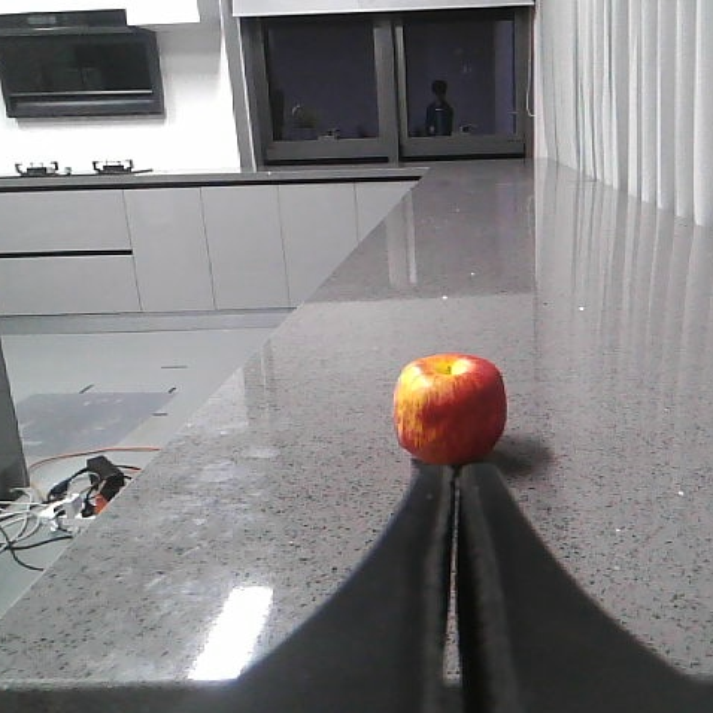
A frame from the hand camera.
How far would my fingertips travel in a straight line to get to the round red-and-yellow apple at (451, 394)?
About 31 centimetres.
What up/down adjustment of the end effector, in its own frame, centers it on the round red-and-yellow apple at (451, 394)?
12 centimetres down.
